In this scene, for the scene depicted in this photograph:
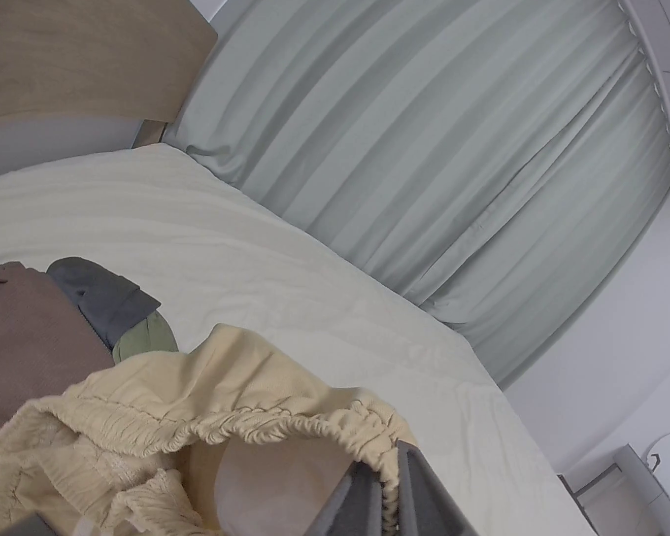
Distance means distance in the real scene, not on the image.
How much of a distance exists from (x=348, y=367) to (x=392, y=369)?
16.2 cm

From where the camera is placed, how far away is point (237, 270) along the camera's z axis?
56.2 cm

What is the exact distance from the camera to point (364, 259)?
50.03 inches

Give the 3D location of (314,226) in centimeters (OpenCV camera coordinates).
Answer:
(-9.6, -19.2, 120.6)

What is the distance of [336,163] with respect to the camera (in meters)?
1.076

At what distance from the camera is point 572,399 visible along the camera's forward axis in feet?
3.850

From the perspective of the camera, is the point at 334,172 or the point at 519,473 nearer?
the point at 519,473

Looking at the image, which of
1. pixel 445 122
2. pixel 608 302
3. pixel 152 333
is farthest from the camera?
pixel 608 302

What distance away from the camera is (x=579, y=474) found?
3.048 feet

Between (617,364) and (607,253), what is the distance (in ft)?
2.765

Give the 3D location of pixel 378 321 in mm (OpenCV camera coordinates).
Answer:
(141, 176, 825)

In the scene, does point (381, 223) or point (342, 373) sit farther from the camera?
point (381, 223)

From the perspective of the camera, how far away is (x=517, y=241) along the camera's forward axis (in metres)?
1.233

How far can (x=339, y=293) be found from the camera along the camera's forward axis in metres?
0.824

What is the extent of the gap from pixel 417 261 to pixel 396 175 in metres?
0.458

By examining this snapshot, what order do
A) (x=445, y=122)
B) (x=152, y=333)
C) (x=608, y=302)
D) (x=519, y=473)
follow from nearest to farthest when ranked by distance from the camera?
(x=152, y=333) < (x=519, y=473) < (x=445, y=122) < (x=608, y=302)

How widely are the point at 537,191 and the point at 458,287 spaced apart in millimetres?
714

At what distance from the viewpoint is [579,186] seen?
1.084 meters

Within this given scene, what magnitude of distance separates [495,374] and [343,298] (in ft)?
5.417

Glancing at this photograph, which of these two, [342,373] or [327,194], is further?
[327,194]

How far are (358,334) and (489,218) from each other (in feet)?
3.216

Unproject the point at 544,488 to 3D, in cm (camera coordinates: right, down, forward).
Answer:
(65.1, 69.6, 44.5)

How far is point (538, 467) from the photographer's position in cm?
55.5
